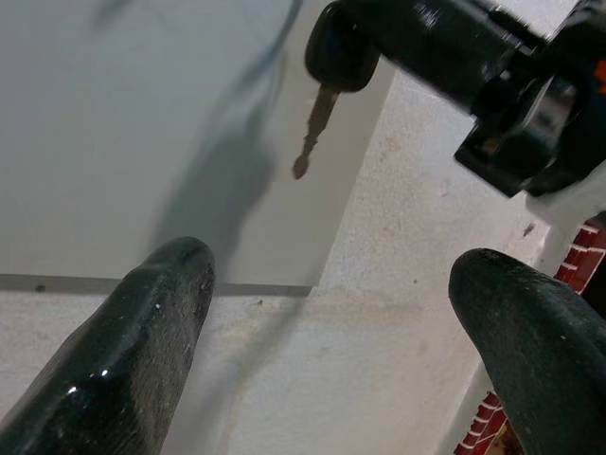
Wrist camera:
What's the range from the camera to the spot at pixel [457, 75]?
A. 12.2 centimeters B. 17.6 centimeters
A
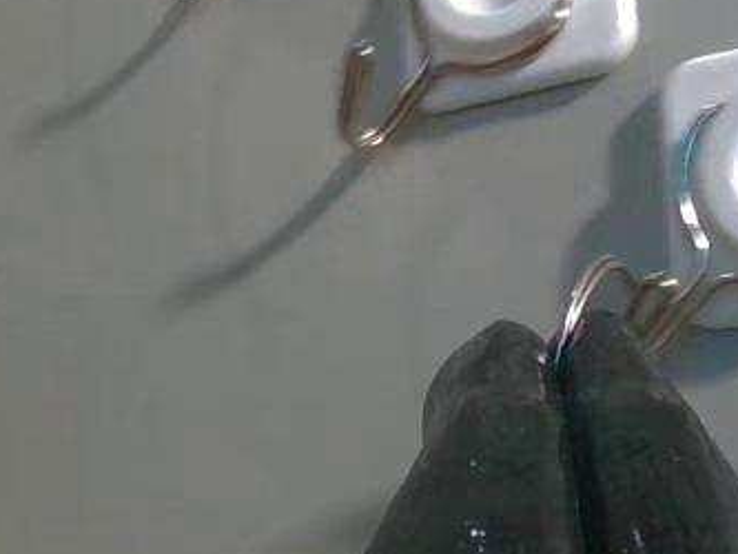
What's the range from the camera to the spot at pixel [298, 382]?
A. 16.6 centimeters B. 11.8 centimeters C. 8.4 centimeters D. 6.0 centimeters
A
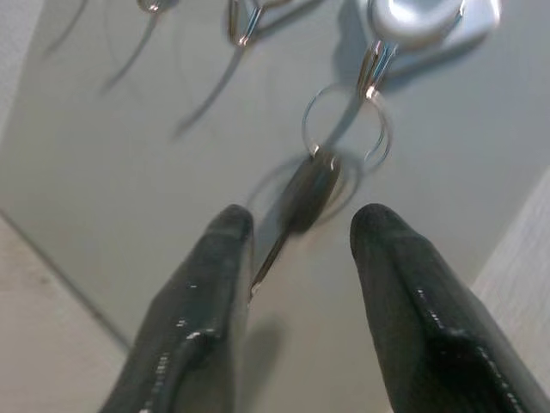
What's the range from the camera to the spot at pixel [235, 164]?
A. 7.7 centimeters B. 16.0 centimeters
B
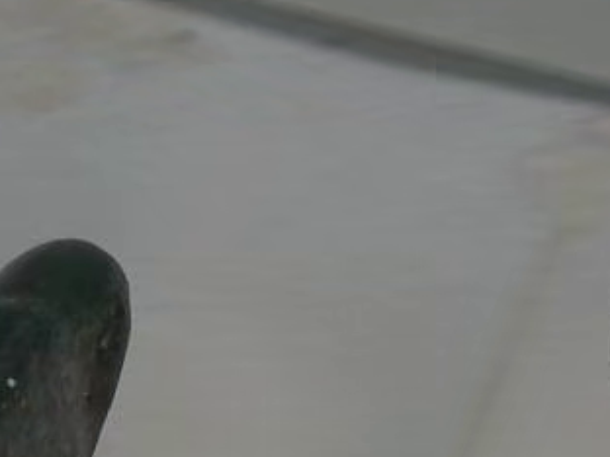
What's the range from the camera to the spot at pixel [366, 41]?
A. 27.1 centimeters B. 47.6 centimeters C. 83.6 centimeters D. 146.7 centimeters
A
